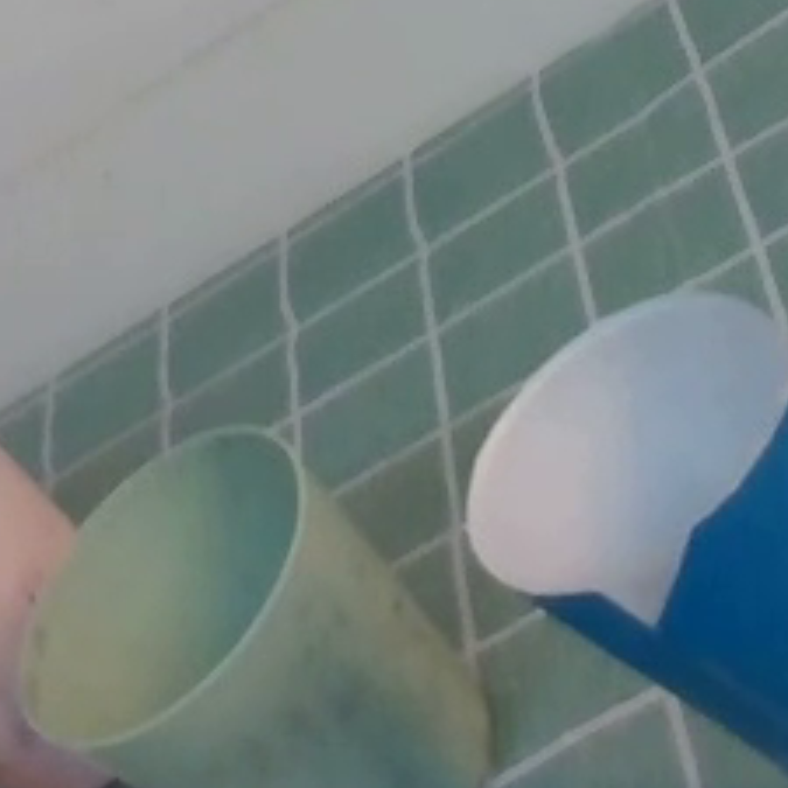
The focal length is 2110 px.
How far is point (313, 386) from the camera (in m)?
0.624
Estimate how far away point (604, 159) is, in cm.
61.1
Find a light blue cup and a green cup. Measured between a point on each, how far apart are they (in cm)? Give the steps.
Light blue cup: at (667, 488), depth ≈ 35.2 cm
Green cup: at (264, 723), depth ≈ 42.8 cm
Offset in the image plane ≈ 9.1 cm
Depth offset = 42.8 - 35.2 = 7.6 cm
Distance = sqrt(offset in the image plane^2 + depth offset^2) = sqrt(9.1^2 + 7.6^2) = 11.9 cm
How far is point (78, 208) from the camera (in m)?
0.685
